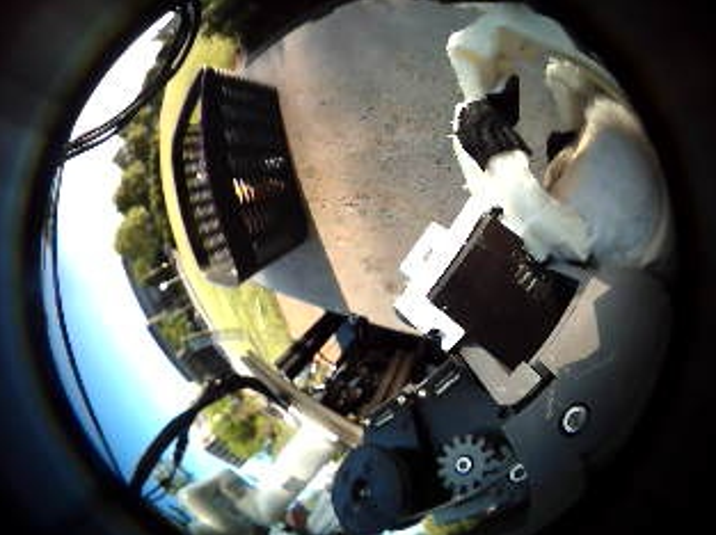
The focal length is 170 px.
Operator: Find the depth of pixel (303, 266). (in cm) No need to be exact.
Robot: Its depth is about 35 cm.
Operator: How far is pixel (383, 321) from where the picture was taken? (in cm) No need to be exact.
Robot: Roughly 32 cm.
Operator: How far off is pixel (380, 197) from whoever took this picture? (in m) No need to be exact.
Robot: Pixel (380, 197) sits about 0.21 m away.
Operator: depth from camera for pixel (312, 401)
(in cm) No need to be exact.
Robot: Its depth is about 31 cm.
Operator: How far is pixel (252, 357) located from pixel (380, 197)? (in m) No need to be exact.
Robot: It's about 0.53 m.
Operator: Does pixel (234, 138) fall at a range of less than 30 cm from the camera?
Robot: yep
